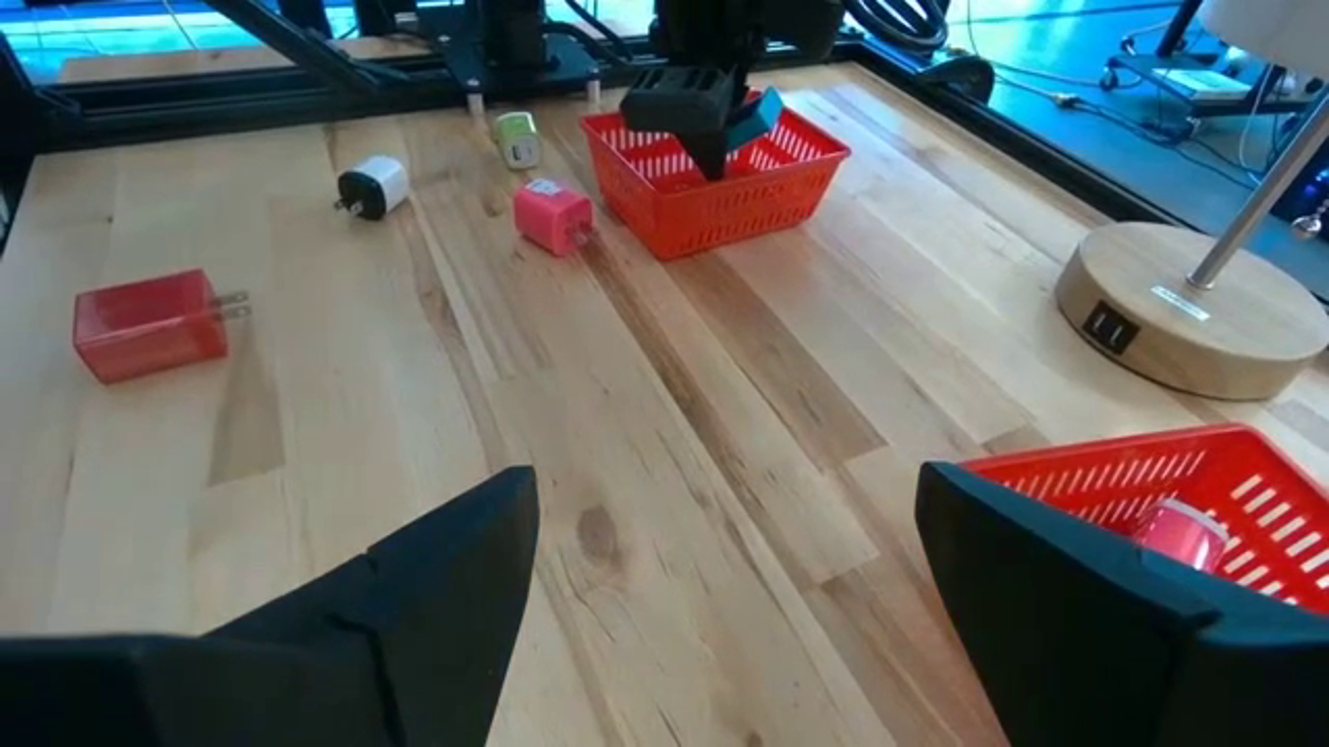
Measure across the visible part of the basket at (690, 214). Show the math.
Real size: about 15.4 cm
Edges: (600, 186), (828, 181)
Apparent size = sqrt((828 - 600)^2 + (186 - 181)^2) = 228 px
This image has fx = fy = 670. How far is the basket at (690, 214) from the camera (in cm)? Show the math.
Depth = focal length * real size / apparent size = 670 * 15.4 / 228 = 45.3 cm
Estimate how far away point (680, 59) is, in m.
0.392
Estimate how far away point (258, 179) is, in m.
0.473
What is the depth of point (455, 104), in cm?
57.7
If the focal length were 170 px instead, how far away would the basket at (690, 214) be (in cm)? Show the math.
Depth = focal length * real size / apparent size = 170 * 15.4 / 228 = 11.5 cm
